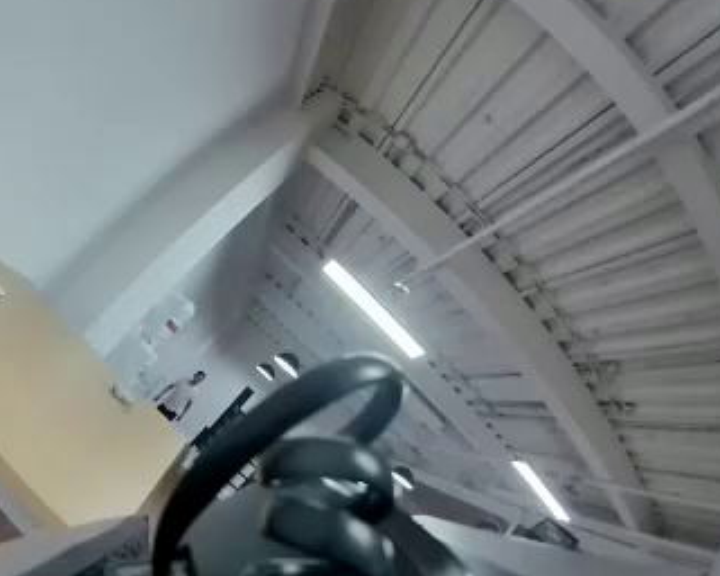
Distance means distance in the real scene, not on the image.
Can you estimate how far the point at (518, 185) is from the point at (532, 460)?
371cm
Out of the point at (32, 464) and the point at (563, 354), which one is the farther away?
the point at (563, 354)
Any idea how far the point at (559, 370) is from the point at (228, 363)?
376cm
